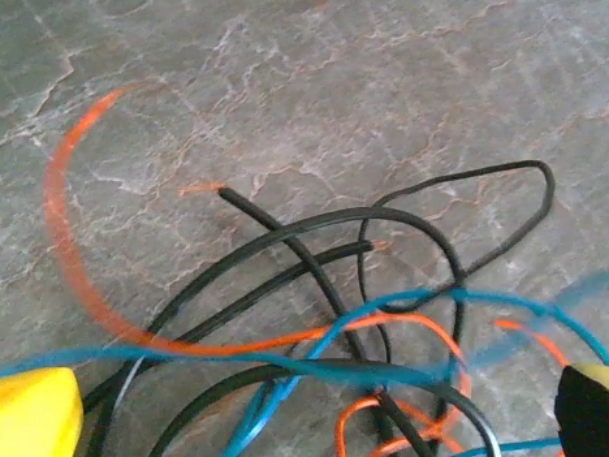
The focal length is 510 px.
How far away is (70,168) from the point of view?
0.127 m

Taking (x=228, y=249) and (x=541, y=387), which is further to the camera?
(x=541, y=387)

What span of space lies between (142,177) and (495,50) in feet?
0.432

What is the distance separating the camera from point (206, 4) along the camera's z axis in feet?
0.483

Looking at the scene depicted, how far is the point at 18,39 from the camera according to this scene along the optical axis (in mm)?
128

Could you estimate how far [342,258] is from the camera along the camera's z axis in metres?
0.147

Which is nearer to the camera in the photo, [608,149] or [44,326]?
[44,326]

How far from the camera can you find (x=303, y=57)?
155 millimetres

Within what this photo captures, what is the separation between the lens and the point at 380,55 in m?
0.164

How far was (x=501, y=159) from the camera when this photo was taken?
0.173 metres

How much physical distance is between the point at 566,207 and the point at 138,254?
143 millimetres

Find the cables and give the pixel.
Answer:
(327, 333)

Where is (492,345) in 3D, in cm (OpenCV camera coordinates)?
(5.8, 3.6, 15.8)

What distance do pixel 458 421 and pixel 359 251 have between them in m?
0.056

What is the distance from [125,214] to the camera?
13.0 centimetres

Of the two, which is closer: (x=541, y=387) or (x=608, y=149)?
(x=541, y=387)

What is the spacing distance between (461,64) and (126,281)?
130 mm

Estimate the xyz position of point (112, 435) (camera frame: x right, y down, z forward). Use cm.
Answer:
(-4.4, 4.8, 12.0)
